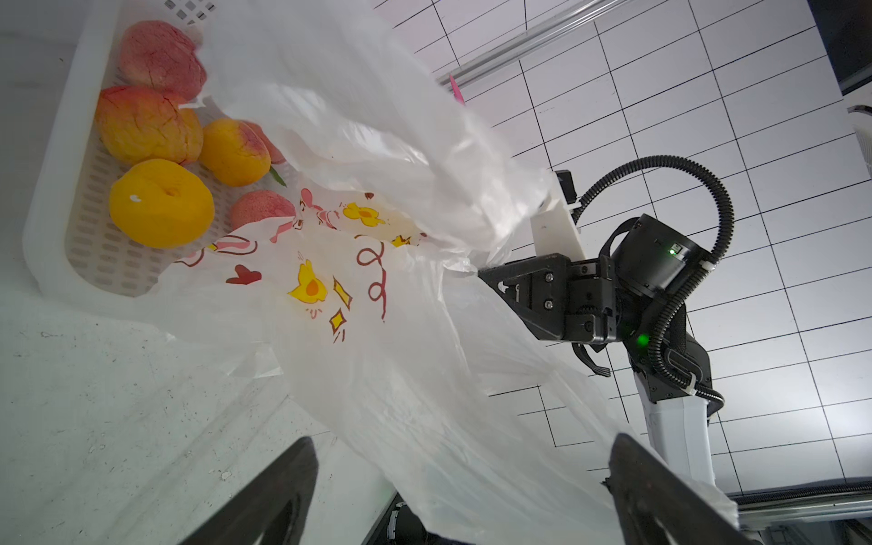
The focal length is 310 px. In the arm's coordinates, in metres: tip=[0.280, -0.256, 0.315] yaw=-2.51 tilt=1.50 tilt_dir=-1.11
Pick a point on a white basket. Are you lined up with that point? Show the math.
White basket: pixel (89, 265)
Going straight down, the gripper lands: left of the image
Offset right in the image ≈ -0.070 m, after correcting for the viewing angle (in raw pixels, the point is right of the landing spot)
Offset up in the image ≈ 0.158 m
Image right, in the arm's axes = (cos(yaw), sin(yaw)) = (cos(-2.51), sin(-2.51)) = (-0.807, -0.590)
Image up, in the arm's axes = (-sin(yaw), cos(yaw)) = (0.590, -0.807)
Move = offset right × image right + offset up × image up = -0.070 × (-0.807, -0.590) + 0.158 × (0.590, -0.807) = (0.150, -0.086) m
Target = tip + move = (0.280, -0.256) + (0.150, -0.086) = (0.430, -0.342) m
Length of the move = √(0.150² + (-0.086)²) = 0.173 m
Lined up (within 0.02 m)? 0.173 ≥ 0.02, so no
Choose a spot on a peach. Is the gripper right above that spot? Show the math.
Peach: pixel (143, 126)
Going straight down, the gripper lands: left of the image
Offset right in the image ≈ -0.134 m, after correcting for the viewing angle (in raw pixels, the point is right of the landing spot)
Offset up in the image ≈ 0.242 m
Image right, in the arm's axes = (cos(yaw), sin(yaw)) = (cos(-2.51), sin(-2.51)) = (-0.807, -0.590)
Image up, in the arm's axes = (-sin(yaw), cos(yaw)) = (0.590, -0.807)
Move = offset right × image right + offset up × image up = -0.134 × (-0.807, -0.590) + 0.242 × (0.590, -0.807) = (0.251, -0.116) m
Target = tip + move = (0.280, -0.256) + (0.251, -0.116) = (0.531, -0.372) m
Length of the move = √(0.251² + (-0.116)²) = 0.277 m
Lined up (within 0.02 m)? 0.277 ≥ 0.02, so no
